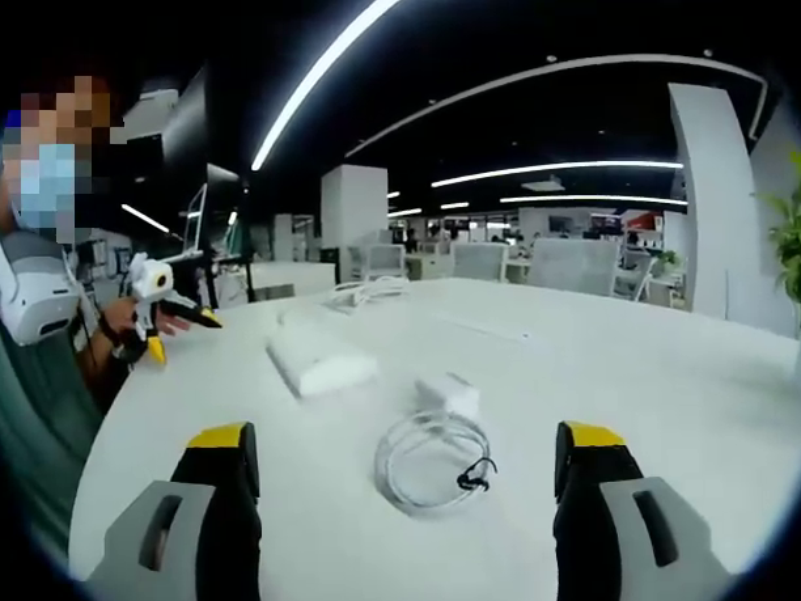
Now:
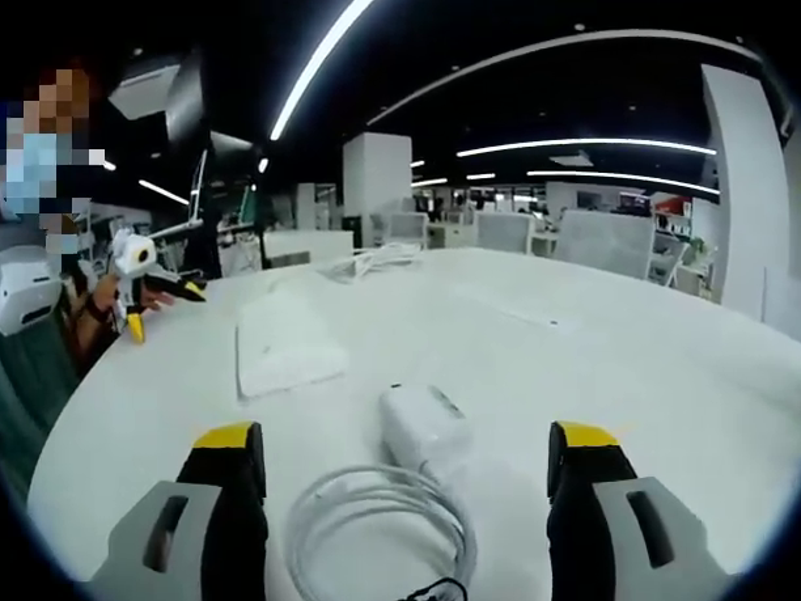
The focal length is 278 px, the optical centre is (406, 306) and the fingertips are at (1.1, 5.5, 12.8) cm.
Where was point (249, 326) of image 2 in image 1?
[286, 344]
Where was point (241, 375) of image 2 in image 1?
[296, 380]
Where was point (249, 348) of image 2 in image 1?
[297, 360]
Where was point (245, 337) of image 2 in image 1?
[286, 352]
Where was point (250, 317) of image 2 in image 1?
[283, 338]
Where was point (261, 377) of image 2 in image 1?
[316, 381]
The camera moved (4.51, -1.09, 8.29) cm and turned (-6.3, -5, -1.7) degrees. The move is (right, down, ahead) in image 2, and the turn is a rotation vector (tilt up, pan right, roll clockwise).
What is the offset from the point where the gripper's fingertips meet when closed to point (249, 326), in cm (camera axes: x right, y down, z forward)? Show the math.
Same point in image 1: (286, 344)
Lens distortion: too large to triangulate
Depth ≈ 26.1 cm
Right of the camera ≈ -16.7 cm
Down from the camera ≈ 2.1 cm
From the fingertips = (right, down, depth) - fingertips = (-16.7, 2.1, 26.1) - (1.1, 5.5, 12.8) = (-17.8, -3.4, 13.3) cm
Between the fingers? no
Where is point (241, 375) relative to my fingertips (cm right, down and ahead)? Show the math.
Same point in image 1: (296, 380)
Lens distortion: too large to triangulate
Depth ≈ 18.5 cm
Right of the camera ≈ -12.9 cm
Down from the camera ≈ 5.4 cm
From the fingertips = (right, down, depth) - fingertips = (-12.9, 5.4, 18.5) - (1.1, 5.5, 12.8) = (-14.0, -0.1, 5.7) cm
Between the fingers? no
